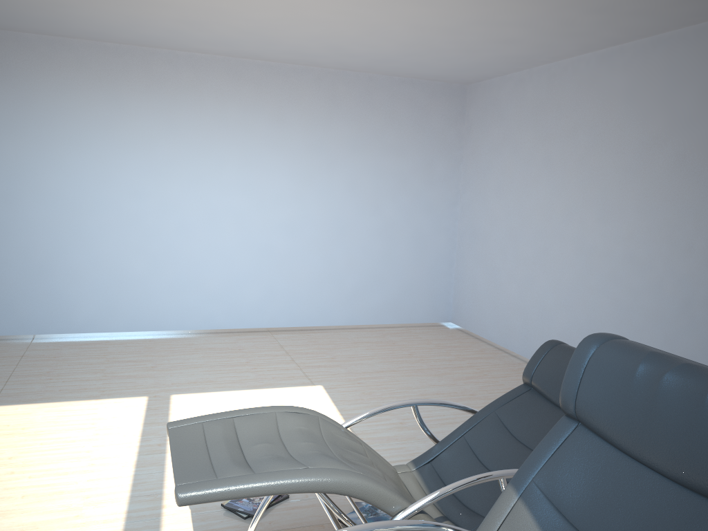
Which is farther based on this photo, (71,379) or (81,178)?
(81,178)

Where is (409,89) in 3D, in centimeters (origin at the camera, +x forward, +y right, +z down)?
(708, 64, -203)

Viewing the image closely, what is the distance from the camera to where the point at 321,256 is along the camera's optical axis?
7.01 m

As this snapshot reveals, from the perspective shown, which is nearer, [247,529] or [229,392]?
[247,529]

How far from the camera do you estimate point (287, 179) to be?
6754 millimetres

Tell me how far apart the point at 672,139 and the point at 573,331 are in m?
1.87

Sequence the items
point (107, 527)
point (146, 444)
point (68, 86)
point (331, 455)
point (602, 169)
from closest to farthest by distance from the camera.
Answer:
point (331, 455)
point (107, 527)
point (146, 444)
point (602, 169)
point (68, 86)

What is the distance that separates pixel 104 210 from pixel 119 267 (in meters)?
0.60

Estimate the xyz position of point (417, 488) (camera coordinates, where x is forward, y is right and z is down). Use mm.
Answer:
(2764, 285, 1005)

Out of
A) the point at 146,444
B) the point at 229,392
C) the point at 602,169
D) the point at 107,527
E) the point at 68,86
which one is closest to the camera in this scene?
the point at 107,527

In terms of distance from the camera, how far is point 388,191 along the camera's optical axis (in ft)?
23.5

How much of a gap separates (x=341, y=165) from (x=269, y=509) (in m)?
4.46

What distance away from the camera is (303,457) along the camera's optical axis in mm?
2248

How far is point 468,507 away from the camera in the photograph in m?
2.58

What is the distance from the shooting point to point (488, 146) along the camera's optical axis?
6.89 meters

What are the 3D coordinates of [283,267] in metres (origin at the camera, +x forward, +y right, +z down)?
(6.88, -0.79, 0.03)

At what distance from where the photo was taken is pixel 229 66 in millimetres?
6386

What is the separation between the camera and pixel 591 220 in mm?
5331

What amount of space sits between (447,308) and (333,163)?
2.32 meters

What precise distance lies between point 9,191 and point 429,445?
4.62m

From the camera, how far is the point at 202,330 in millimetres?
6676

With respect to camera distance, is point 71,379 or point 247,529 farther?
point 71,379

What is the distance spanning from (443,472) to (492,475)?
62 cm
